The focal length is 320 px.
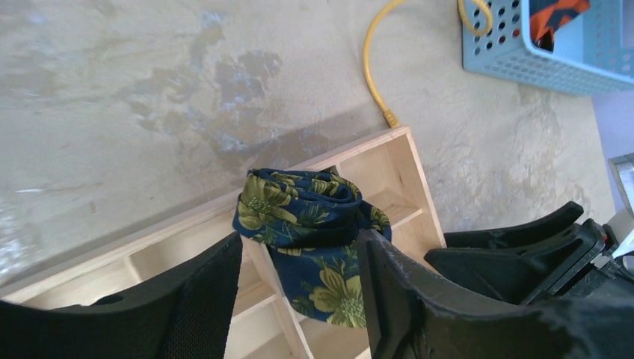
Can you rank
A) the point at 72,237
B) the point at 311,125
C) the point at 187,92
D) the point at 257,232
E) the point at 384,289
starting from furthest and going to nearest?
1. the point at 311,125
2. the point at 187,92
3. the point at 72,237
4. the point at 257,232
5. the point at 384,289

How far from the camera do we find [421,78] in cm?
35.4

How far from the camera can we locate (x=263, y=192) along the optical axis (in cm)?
18.3

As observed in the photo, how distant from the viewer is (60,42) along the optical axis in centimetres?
21.2

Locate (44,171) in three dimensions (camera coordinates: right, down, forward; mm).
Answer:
(-182, -7, 208)

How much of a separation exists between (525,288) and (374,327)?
0.600 ft

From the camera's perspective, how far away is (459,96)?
380 millimetres

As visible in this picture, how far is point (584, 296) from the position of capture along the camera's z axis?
224mm

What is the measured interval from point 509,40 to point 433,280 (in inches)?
12.97

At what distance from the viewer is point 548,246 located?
9.00 inches

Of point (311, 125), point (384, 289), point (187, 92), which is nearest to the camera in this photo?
point (384, 289)

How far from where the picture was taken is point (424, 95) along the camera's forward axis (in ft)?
1.166

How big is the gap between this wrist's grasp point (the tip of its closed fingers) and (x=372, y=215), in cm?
7.5

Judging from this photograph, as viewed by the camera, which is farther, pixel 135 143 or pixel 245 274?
pixel 245 274

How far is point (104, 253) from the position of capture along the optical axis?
20.7cm

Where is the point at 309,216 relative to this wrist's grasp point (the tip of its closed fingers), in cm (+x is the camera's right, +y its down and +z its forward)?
(0.1, -0.5, 3.9)

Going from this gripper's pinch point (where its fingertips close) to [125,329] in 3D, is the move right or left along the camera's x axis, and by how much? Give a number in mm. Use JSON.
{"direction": "left", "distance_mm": 29}

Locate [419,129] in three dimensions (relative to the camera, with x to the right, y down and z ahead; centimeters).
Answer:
(10.7, -5.8, 35.2)

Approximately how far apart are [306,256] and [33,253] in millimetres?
178

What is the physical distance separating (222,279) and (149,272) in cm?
15.3

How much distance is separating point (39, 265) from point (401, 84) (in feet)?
1.112

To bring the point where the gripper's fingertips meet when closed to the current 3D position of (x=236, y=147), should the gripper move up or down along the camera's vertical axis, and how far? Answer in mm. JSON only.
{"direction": "up", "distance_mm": 54}

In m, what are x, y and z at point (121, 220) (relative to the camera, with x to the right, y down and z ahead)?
(-0.143, 0.027, 0.227)

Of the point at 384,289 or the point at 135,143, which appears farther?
the point at 135,143

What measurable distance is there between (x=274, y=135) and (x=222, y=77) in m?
0.062

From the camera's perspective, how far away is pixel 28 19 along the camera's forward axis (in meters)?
0.205

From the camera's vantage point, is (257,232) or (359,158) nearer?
(257,232)
